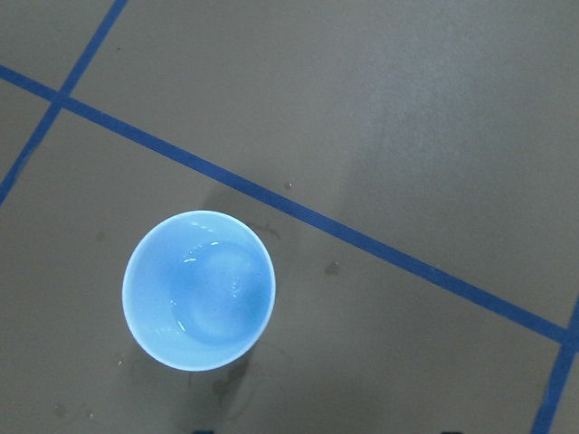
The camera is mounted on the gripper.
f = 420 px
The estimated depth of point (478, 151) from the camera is 291 millimeters.
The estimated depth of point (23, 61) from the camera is 332 millimeters.
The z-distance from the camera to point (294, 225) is 290 millimeters.
